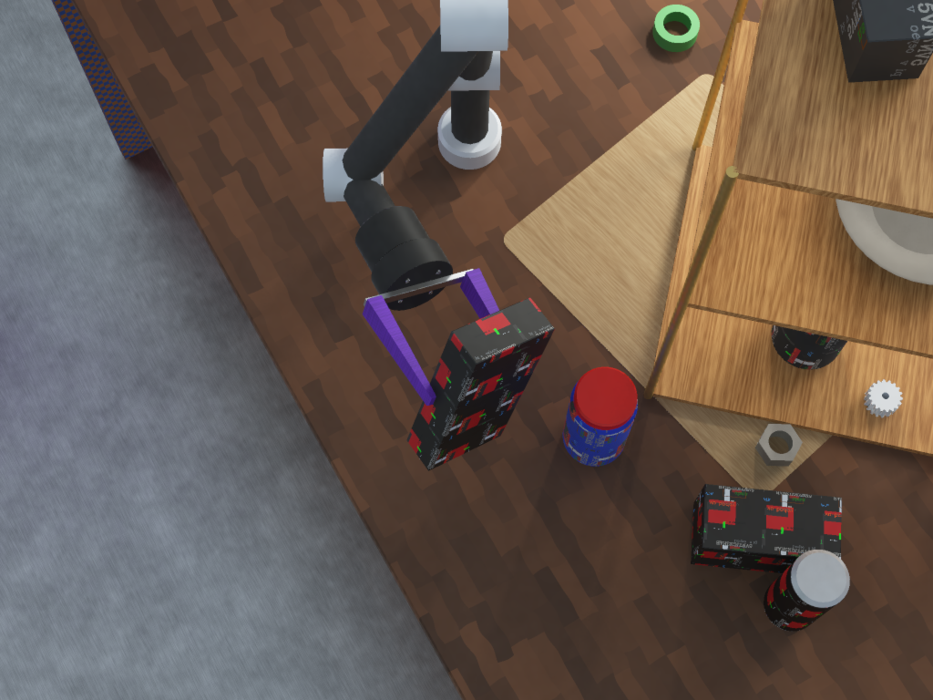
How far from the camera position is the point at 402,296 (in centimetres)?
138.8

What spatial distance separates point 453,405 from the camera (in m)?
1.304

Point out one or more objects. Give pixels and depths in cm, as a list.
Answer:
- jar (599, 416): 135.4 cm
- nut (785, 435): 147.3 cm

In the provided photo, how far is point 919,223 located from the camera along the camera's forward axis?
1288 mm

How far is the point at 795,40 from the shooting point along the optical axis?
107.5cm

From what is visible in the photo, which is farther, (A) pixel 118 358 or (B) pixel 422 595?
(A) pixel 118 358

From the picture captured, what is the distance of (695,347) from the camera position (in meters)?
1.511

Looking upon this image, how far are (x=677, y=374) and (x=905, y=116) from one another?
49.9 cm

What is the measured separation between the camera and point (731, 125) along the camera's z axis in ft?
4.352

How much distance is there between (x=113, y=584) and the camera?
6.832ft

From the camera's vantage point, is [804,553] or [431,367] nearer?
[804,553]

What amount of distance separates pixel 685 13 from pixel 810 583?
0.688 metres

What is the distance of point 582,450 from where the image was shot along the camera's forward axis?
143.1 cm

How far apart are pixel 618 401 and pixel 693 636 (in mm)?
252

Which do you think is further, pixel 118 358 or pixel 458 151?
pixel 118 358

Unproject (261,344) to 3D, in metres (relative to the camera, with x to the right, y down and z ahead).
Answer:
(-0.313, -0.008, 2.213)

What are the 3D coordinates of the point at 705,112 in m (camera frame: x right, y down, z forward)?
(0.252, -0.250, 1.524)

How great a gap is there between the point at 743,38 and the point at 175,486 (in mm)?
1149
